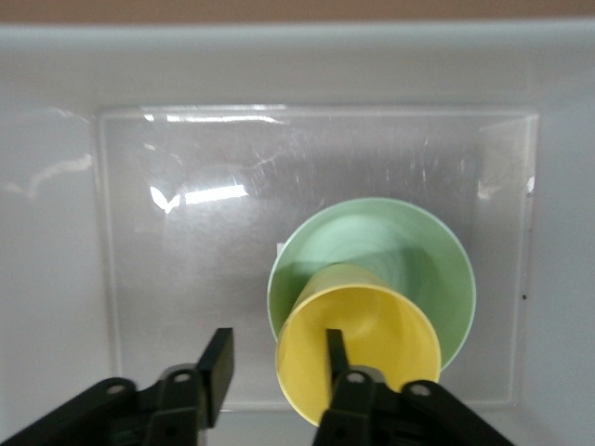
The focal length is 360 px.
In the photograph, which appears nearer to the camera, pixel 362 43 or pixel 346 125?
pixel 362 43

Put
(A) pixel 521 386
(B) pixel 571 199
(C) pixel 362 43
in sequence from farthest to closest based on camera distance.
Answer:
(A) pixel 521 386 > (B) pixel 571 199 > (C) pixel 362 43

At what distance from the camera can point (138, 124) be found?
23.9cm

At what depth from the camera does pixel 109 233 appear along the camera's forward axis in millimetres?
247

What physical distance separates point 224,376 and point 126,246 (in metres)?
0.14

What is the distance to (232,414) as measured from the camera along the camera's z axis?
259 mm

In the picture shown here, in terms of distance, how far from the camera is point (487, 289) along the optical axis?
25.2cm

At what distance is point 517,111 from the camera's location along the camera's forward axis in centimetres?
23.6

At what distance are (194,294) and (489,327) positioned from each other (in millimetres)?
211

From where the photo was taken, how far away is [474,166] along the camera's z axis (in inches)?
9.52

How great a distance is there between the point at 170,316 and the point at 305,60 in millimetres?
192

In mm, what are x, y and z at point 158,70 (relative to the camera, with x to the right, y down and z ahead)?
(-67, -74, 170)

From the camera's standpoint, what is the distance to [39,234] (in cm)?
19.4

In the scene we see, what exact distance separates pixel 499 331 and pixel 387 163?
0.14 metres

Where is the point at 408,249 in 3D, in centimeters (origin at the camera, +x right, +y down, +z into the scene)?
(7.4, 1.5, 24.6)

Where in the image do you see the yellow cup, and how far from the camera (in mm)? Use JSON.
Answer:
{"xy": [358, 348], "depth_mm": 234}

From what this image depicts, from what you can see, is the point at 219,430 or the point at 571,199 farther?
the point at 219,430

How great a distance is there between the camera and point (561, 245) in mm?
223

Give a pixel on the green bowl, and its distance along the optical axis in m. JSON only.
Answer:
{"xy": [401, 261], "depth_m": 0.248}
